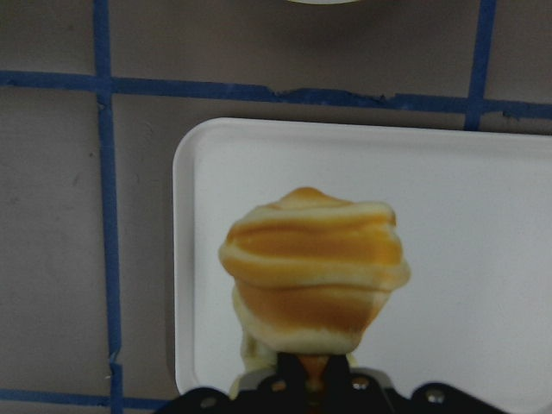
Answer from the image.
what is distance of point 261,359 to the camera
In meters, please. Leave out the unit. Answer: 0.130
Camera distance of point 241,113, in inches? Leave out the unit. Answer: 10.2
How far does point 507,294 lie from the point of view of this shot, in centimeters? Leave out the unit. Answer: 28.5
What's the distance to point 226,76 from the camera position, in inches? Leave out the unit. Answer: 10.0
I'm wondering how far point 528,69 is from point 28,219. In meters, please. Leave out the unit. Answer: 0.347
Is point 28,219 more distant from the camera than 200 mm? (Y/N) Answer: Y
